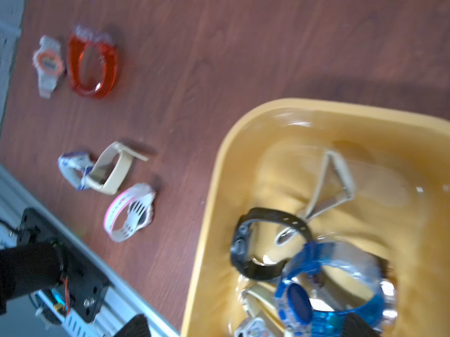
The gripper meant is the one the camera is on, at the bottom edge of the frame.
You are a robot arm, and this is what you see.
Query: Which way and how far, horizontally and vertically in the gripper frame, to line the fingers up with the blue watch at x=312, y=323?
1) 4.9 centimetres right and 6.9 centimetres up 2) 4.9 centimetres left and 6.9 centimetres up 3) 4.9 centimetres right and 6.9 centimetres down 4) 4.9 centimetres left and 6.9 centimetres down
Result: 3
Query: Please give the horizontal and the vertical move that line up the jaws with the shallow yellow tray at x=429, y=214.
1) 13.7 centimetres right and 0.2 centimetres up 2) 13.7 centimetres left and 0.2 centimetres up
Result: 1
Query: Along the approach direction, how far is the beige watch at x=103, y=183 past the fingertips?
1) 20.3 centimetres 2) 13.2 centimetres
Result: 1
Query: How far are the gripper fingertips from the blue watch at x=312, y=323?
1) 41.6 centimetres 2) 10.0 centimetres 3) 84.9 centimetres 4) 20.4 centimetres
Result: 2
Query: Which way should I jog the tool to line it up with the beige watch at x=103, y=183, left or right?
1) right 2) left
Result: 2
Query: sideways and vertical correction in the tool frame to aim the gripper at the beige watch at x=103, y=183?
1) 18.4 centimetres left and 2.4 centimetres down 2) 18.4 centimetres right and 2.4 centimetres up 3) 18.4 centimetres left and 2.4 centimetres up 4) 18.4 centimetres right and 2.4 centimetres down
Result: 1
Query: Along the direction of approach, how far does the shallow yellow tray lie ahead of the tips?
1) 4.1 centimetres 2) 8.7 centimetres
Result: 2
